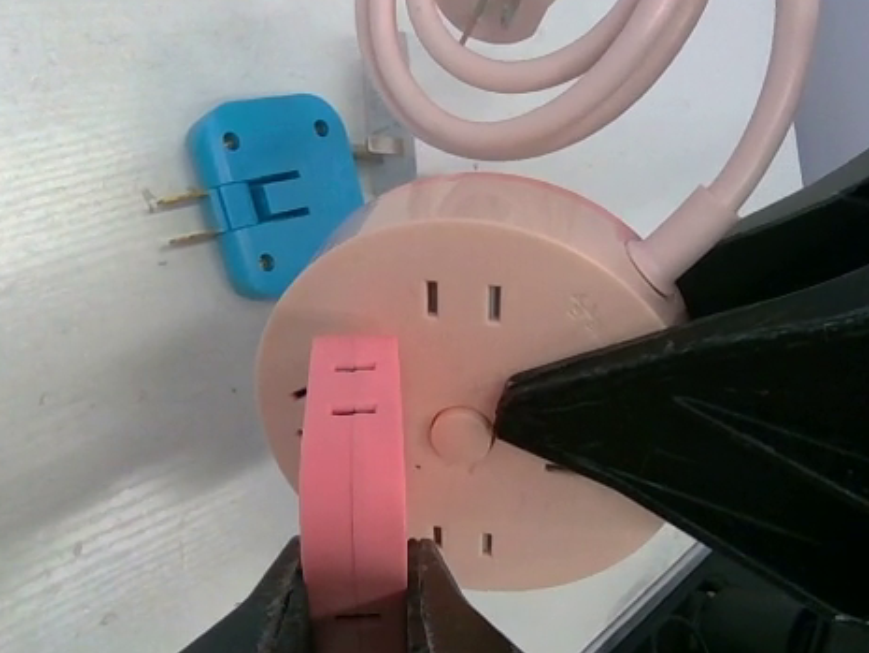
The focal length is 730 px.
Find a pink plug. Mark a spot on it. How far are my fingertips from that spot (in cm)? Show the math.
Where the fingertips would meet: pixel (369, 547), depth: about 14.8 cm
Pink plug: pixel (356, 515), depth: about 11.1 cm
Forward = object depth - fingertip depth = 11.1 - 14.8 = -3.7 cm
Right of the fingertips: about 0.0 cm
Down from the fingertips: about -1.1 cm
Total distance = sqrt(forward^2 + right^2 + down^2) = sqrt((-3.7)^2 + 0.0^2 + (-1.1)^2) = 3.9 cm
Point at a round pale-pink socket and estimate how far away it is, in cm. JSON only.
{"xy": [473, 421], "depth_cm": 15.9}
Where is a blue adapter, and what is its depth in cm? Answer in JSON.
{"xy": [268, 188], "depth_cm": 24.3}
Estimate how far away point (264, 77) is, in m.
0.257
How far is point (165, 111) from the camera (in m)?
0.236
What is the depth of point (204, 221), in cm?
24.6
